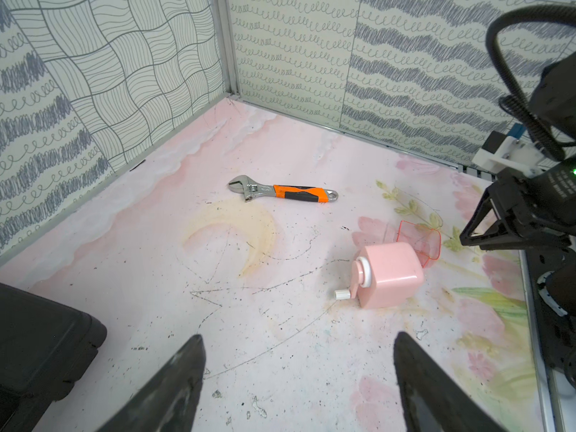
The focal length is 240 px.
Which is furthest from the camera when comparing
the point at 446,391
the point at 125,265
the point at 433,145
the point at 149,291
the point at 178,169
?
the point at 433,145

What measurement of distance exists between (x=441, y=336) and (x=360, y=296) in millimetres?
112

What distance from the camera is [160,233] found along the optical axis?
0.40 metres

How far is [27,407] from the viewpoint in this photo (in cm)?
23.9

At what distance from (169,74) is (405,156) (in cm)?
55.1

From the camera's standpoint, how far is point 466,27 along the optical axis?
0.41 metres

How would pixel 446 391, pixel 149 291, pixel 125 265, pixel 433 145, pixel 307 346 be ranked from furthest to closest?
pixel 433 145, pixel 125 265, pixel 149 291, pixel 307 346, pixel 446 391

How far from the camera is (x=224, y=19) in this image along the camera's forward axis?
1.971 feet

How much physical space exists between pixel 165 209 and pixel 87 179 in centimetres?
17.2

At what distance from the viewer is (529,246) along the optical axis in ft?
0.88

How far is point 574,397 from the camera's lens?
271 mm

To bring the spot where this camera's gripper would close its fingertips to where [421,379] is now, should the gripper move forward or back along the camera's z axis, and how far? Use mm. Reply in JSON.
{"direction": "back", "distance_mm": 22}

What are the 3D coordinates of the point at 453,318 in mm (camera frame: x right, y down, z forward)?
(227, 131, 323)

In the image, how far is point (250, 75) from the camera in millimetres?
686

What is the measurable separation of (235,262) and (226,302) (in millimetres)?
58

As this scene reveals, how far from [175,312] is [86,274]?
0.15 metres

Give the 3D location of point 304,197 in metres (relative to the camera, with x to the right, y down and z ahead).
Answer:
(0.030, -0.033, 0.438)

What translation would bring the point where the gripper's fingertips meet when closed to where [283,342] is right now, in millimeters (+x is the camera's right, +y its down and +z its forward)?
(-10, 100, 212)

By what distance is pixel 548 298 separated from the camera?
1.046ft

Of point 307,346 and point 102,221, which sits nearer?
point 307,346

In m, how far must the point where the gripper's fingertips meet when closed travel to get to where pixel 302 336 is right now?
0.24

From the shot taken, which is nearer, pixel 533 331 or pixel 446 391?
pixel 446 391

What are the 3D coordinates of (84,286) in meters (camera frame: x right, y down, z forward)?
(-0.281, 0.090, 0.352)

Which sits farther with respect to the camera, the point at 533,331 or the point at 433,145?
the point at 433,145

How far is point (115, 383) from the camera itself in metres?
0.28

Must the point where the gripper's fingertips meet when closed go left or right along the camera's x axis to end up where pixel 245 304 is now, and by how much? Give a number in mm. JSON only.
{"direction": "left", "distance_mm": 62}

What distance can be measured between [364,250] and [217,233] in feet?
0.77
